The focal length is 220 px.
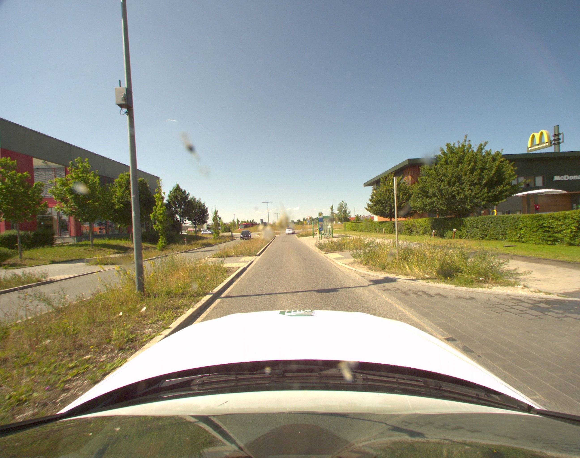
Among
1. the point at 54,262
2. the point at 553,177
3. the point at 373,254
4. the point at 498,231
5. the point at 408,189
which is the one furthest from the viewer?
the point at 553,177

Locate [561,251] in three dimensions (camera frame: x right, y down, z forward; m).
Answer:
(9.48, 0.82, 7.68)

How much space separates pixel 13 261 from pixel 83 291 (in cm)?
1667

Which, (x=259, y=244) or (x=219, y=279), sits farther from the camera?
(x=259, y=244)

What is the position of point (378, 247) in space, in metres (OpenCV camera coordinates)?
(3.35, 0.75, 8.60)

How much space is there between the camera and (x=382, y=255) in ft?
25.0

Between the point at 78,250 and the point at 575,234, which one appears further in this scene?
the point at 78,250

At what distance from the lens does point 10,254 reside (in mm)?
12482

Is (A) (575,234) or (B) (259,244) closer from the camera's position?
(A) (575,234)

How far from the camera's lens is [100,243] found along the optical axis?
904 inches

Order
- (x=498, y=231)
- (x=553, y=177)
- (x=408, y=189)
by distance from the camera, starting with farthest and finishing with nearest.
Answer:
(x=553, y=177)
(x=408, y=189)
(x=498, y=231)

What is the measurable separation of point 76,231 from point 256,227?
139 feet

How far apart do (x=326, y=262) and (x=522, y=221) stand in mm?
9878

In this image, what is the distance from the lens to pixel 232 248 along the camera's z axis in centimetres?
1393

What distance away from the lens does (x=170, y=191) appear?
35996 millimetres

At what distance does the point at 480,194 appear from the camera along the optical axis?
12.3 metres

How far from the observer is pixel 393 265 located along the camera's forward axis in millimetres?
7152

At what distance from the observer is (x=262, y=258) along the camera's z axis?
11330 mm

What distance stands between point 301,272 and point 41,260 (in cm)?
1844

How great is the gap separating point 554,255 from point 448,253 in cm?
364

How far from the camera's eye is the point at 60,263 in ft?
46.2

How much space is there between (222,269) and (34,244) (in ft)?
78.8

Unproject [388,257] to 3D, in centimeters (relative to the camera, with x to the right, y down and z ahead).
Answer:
(334, 105, 770)
